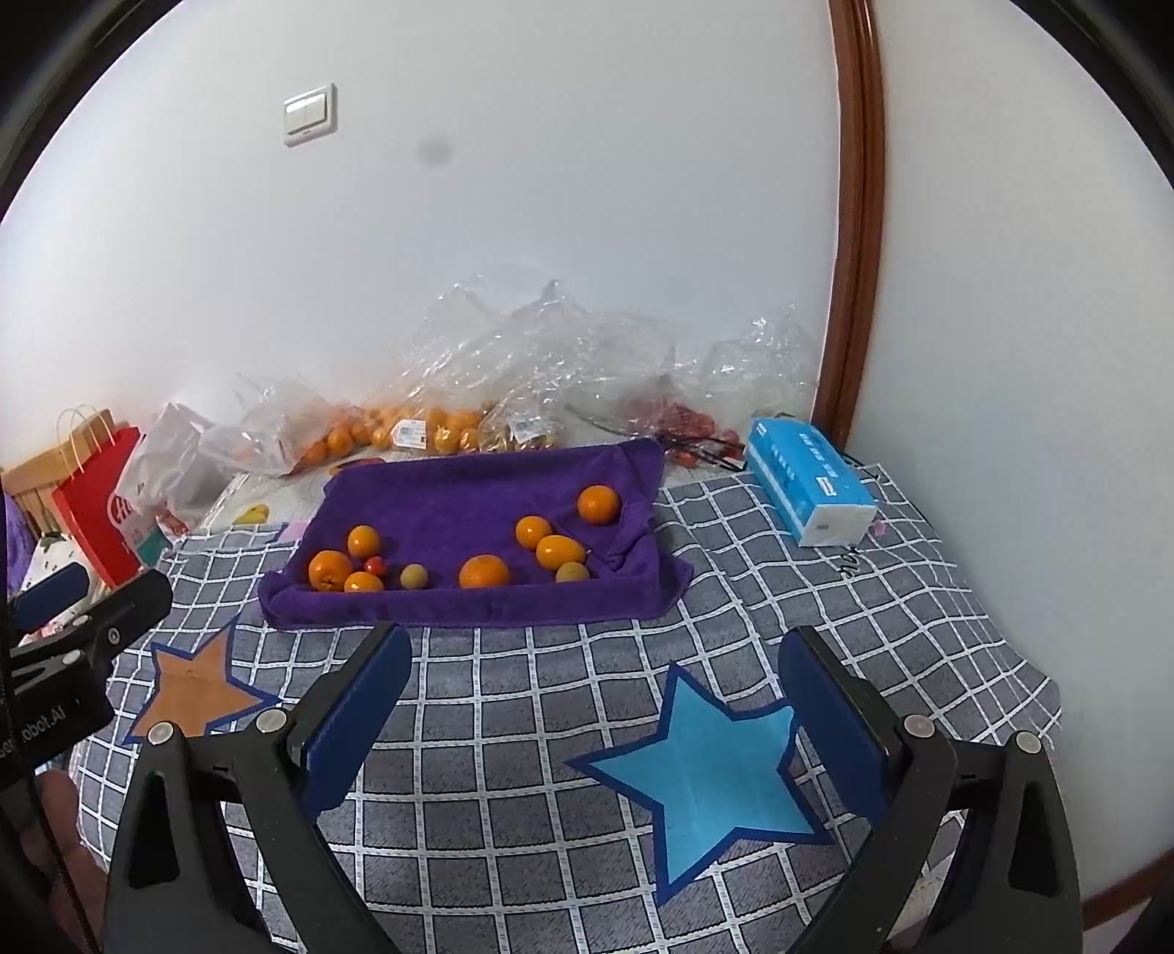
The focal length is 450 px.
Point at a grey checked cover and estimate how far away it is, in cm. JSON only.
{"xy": [467, 833], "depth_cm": 20.9}
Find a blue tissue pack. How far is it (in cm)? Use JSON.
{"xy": [821, 501], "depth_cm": 38.0}
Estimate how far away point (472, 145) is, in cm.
44.2
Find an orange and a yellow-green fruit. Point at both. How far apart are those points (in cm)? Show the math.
Orange: at (483, 571), depth ≈ 35.4 cm
Yellow-green fruit: at (413, 577), depth ≈ 36.3 cm
Offset across the image ≈ 6.6 cm
Depth offset = 36.3 - 35.4 = 0.9 cm
Total distance = √(offset across the image² + depth offset²) = √(6.6² + 0.9²) = 6.7 cm
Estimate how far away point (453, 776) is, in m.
0.239
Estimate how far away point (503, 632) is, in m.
0.345
